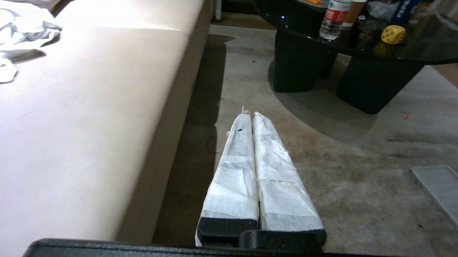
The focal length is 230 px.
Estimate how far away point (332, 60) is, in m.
1.397
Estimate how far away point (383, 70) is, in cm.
106.1
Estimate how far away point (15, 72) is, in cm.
50.4
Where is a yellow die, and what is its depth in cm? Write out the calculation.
Position in the image: (393, 34)
Edges: (393, 25), (393, 44)
Apparent size = 44 − 25 = 19 px
True size ≈ 6.3 cm
Distance = focal length × true size ÷ apparent size = 230 × 6.3 ÷ 19 = 76.3 cm
